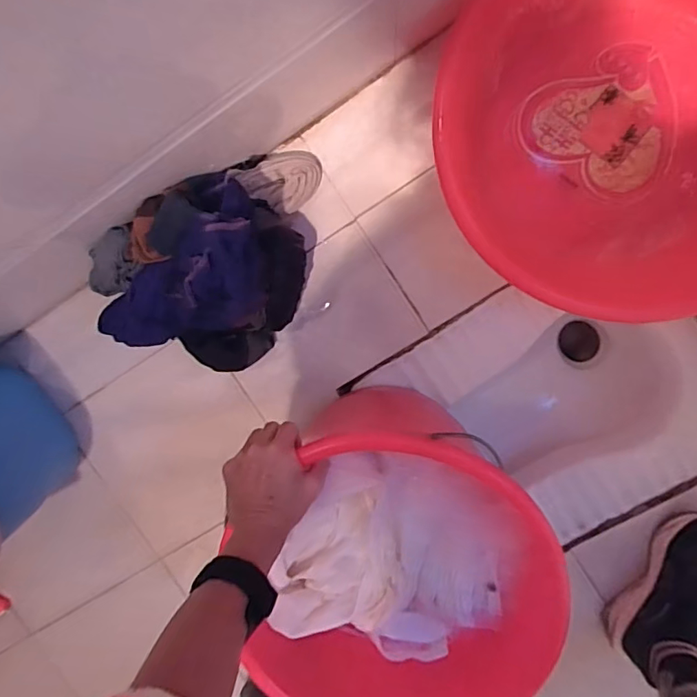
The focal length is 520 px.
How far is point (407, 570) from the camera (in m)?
0.544
